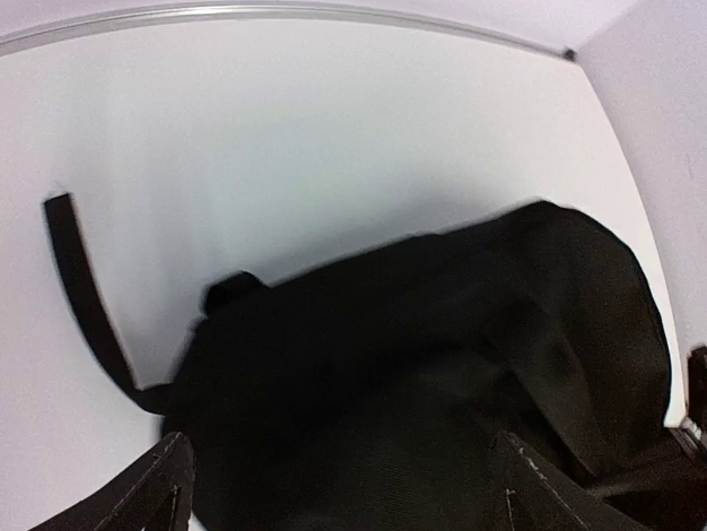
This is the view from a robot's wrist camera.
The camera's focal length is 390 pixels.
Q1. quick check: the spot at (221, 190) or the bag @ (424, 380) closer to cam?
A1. bag @ (424, 380)

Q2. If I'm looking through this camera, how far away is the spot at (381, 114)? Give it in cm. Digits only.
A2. 35.6

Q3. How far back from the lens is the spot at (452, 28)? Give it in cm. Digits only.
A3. 45.7

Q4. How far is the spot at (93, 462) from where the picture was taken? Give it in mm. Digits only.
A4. 199

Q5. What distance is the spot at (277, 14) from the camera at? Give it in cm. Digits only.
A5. 34.2

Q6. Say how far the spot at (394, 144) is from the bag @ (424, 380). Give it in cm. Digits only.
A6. 24.9

